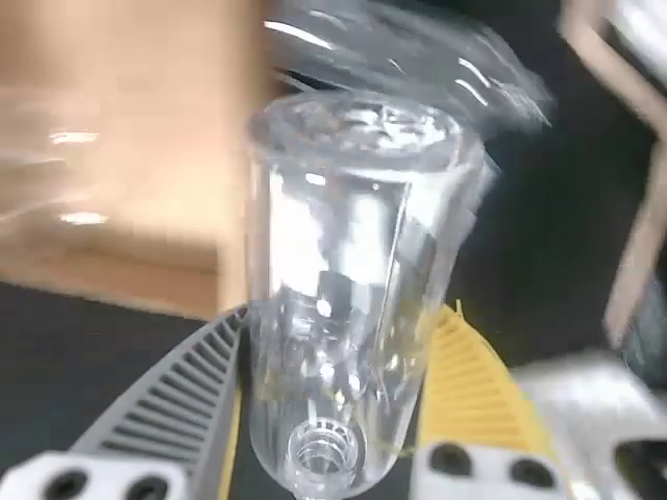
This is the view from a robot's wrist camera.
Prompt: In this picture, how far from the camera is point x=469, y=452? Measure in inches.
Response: 3.1

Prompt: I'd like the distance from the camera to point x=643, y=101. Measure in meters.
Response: 0.208

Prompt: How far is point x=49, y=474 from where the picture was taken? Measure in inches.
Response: 2.8

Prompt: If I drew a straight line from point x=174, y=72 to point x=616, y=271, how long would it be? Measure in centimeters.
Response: 24.1

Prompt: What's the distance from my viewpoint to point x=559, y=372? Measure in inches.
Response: 9.5

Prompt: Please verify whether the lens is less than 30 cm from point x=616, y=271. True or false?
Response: True

